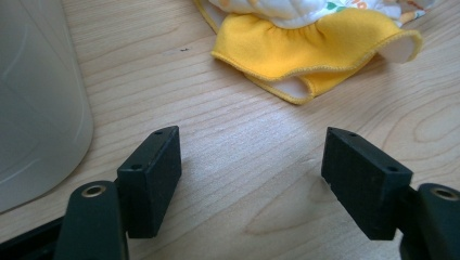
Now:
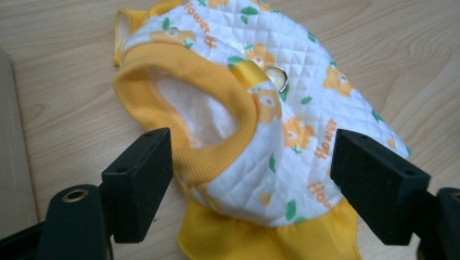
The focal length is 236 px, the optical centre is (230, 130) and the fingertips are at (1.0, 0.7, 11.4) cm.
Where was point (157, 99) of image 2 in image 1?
out of view
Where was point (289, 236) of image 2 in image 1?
[333, 22]
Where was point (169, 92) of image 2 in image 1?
out of view
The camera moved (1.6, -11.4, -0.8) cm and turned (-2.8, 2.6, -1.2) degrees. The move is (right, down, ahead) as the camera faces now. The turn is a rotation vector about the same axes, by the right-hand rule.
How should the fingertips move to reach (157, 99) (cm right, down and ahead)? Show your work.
In image 1: out of view, so can't triangulate
Depth by eye ≈ 16.7 cm
Right of the camera = (x − centre x) × depth ÷ focal length = (157 − 230) × 16.7 ÷ 236 = -5.2 cm
Down from the camera = (y − centre y) × depth ÷ focal length = (99 − 130) × 16.7 ÷ 236 = -2.2 cm
Offset = (right, down, depth) − fingertips = (-5.2, -2.2, 16.7) − (1.0, 0.7, 11.4) = (-6.2, -2.9, 5.3) cm
Would closing now pinch that exact spot? no
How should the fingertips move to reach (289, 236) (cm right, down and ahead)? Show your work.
In image 1: (333, 22)
Lens distortion: small
Without the rotation = (333, 22) rotated by (2.8, -2.6, 1.2) degrees = (325, 12)
Disparity in y = 12 − 236 = -224 px
Pixels from centre = 12 − 130 = -118 px
Depth = (focal length × move down − pixels from centre × move ahead) ÷ disparity = (236 × (-11.4) − (-118) × (-0.8)) ÷ (-224) = (-2690.4 − 94.4) ÷ (-224) = -2784.8 ÷ (-224) = 12.4 cm
Right of the camera = (x − centre x) × depth ÷ focal length = (289 − 230) × 12.4 ÷ 236 = 3.1 cm
Down from the camera = (y − centre y) × depth ÷ focal length = (236 − 130) × 12.4 ÷ 236 = 5.6 cm
Offset = (right, down, depth) − fingertips = (3.1, 5.6, 12.4) − (1.0, 0.7, 11.4) = (2.1, 4.9, 1.0) cm
Would closing now pinch that exact spot? no
